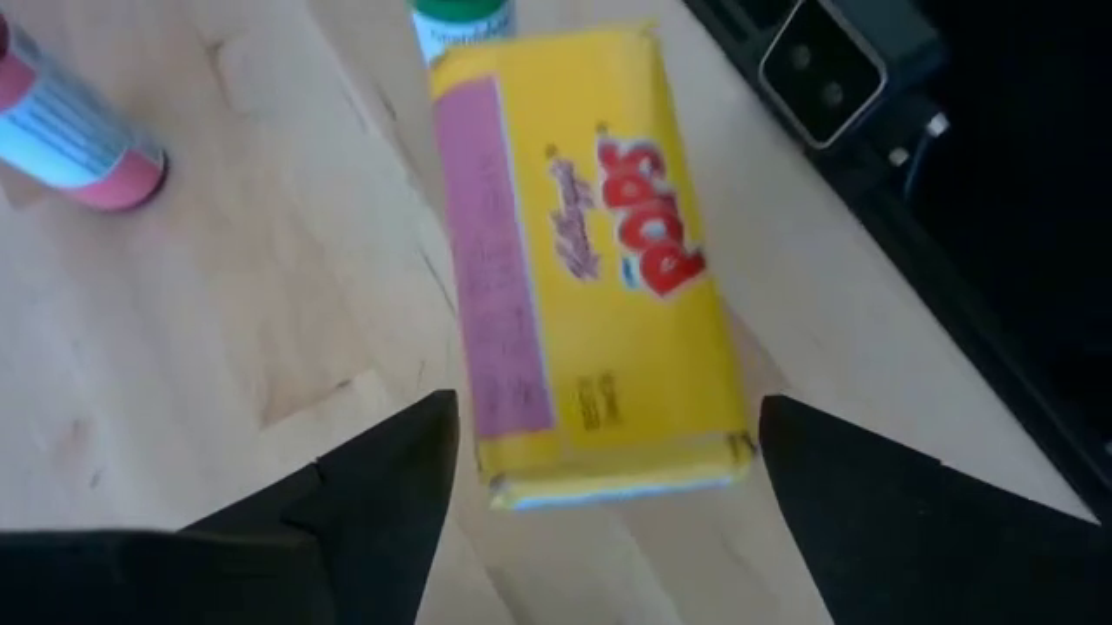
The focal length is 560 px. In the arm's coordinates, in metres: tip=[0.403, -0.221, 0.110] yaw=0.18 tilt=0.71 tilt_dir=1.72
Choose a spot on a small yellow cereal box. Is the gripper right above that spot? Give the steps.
Small yellow cereal box: pixel (608, 401)
Going straight down, the gripper lands at: (613, 417)
Gap right in the image ≈ -0.004 m
Gap up in the image ≈ -0.004 m
Image right, in the arm's axes = (cos(yaw), sin(yaw)) = (cos(0.18), sin(0.18)) = (0.984, 0.179)
Image up, in the arm's axes = (-sin(yaw), cos(yaw)) = (-0.179, 0.984)
Move = gap right × image right + gap up × image up = -0.004 × (0.984, 0.179) + (-0.004) × (-0.179, 0.984) = (-0.003, -0.005) m
Goal = tip + move = (0.403, -0.221) + (-0.003, -0.005) = (0.400, -0.226) m
Distance to move = √((-0.003)² + (-0.005)²) = 0.006 m
Lined up (within 0.02 m)? 0.006 < 0.02, so yes
